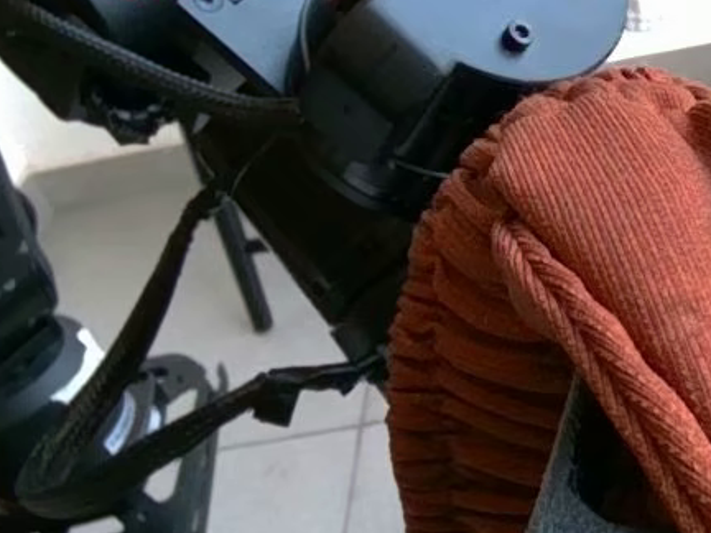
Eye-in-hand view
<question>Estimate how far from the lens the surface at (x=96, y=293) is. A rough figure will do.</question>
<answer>1.65 m.</answer>
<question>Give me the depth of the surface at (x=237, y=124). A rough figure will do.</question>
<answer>0.26 m.</answer>
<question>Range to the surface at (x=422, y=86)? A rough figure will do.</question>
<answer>0.21 m.</answer>
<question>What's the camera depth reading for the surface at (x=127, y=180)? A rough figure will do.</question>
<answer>1.79 m.</answer>
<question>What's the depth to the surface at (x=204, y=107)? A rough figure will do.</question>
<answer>0.26 m.</answer>
